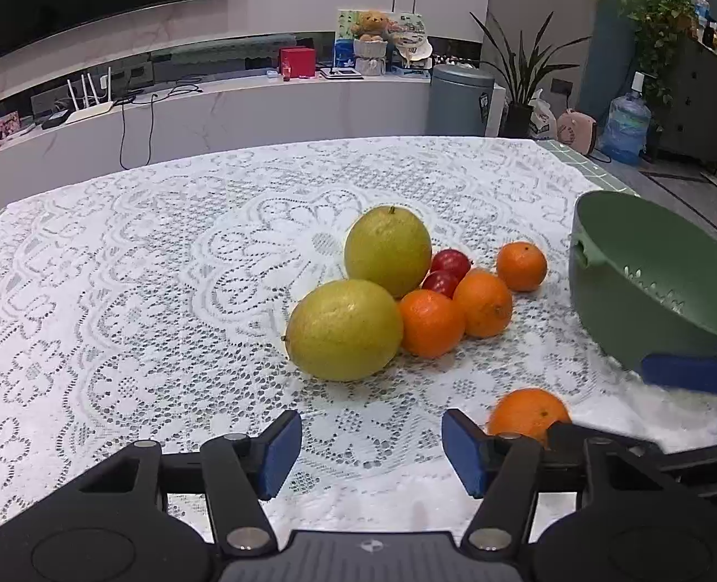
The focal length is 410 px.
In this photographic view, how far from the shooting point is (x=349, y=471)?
0.670 ft

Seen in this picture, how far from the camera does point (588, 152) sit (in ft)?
6.305

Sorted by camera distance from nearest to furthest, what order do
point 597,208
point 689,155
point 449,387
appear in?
point 449,387
point 597,208
point 689,155

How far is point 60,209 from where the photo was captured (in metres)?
0.435

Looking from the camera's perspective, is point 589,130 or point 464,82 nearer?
point 464,82

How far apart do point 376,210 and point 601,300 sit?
0.166 m

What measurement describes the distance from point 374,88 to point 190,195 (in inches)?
51.27

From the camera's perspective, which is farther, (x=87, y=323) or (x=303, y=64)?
(x=303, y=64)

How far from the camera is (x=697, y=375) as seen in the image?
0.464ft

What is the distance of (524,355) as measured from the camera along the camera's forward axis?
27.5 cm

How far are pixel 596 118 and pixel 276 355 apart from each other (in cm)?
274.2

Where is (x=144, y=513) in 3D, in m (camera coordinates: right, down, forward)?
(-0.039, 0.039, 0.059)

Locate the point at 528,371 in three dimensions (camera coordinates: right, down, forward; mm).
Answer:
(117, 54, 263)

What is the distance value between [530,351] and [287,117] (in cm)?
146.6

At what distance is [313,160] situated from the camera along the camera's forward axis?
526 millimetres

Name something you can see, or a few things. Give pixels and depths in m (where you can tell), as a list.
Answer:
- TV shelf (257, 95): 1.404 m
- white lace cloth (147, 294)
- green colander bowl (661, 283): 0.334 m

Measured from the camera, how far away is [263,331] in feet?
0.926

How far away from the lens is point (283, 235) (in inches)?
14.85
